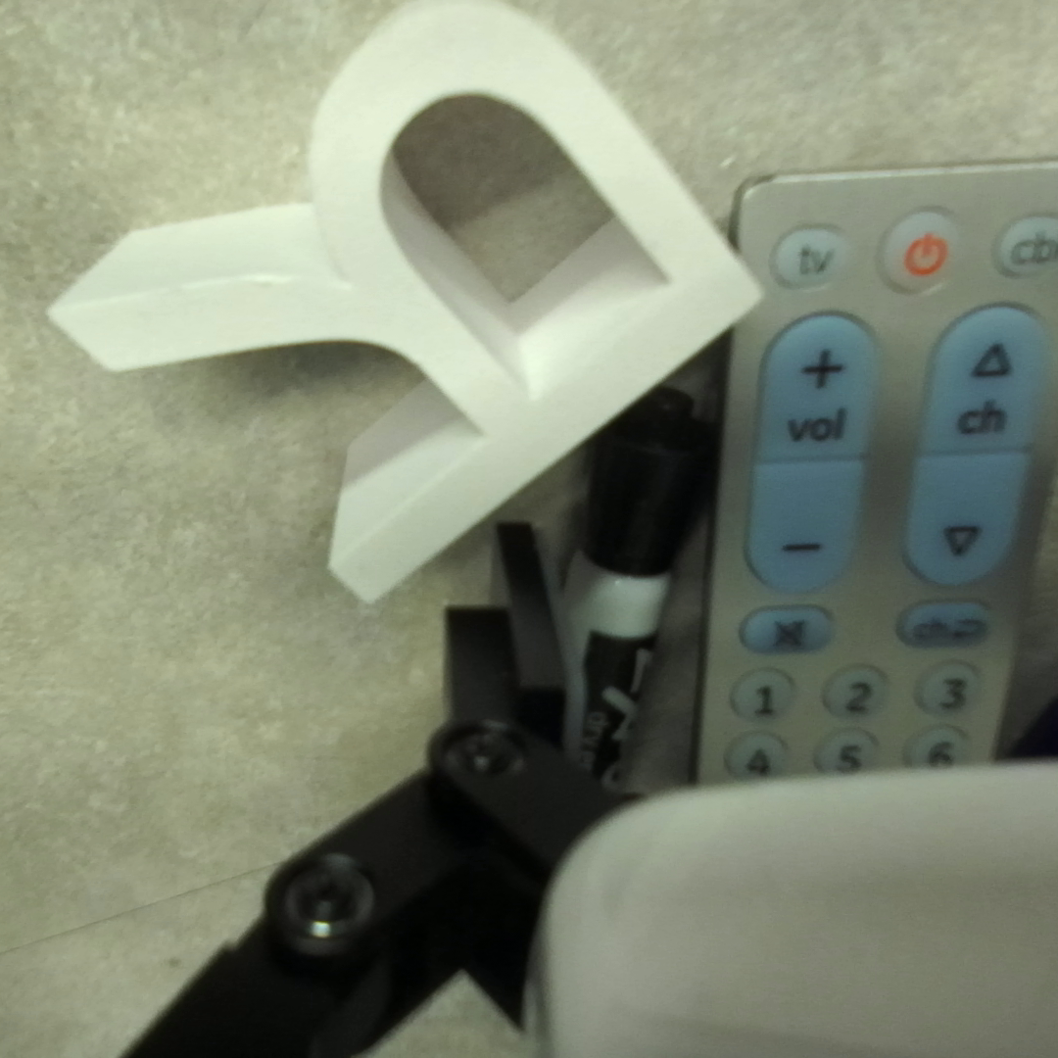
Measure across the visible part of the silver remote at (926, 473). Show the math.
True size ≈ 4.8 cm
Endpoints: (721, 459), (1052, 483)
Size in pixels = √((1052 - 721)² + (483 - 459)²) = 332 px
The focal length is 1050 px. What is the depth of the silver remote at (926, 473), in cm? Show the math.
Depth = focal length · true size / size in pixels = 1050 · 4.8 / 332 = 15.2 cm
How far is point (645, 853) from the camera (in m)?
0.077
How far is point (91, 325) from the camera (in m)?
0.123
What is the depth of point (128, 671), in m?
0.197
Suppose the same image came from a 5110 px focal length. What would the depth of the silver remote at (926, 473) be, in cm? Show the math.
Depth = focal length · true size / size in pixels = 5110 · 4.8 / 332 = 73.9 cm
